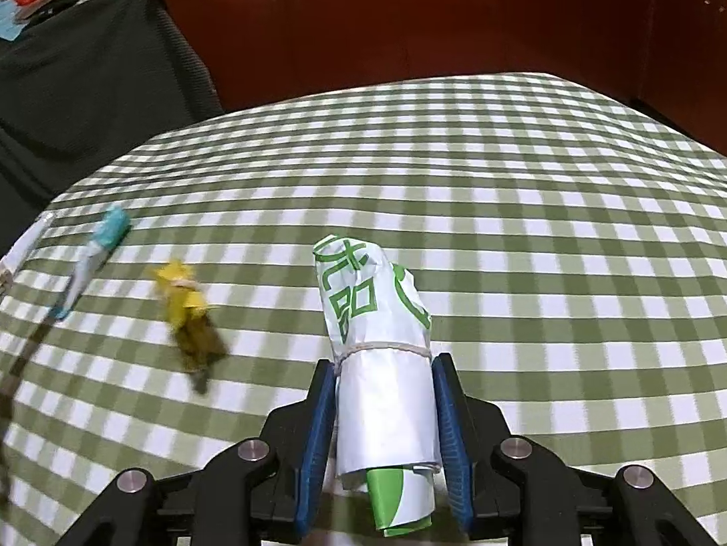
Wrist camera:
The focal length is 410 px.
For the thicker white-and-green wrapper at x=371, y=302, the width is 1.0 inches.
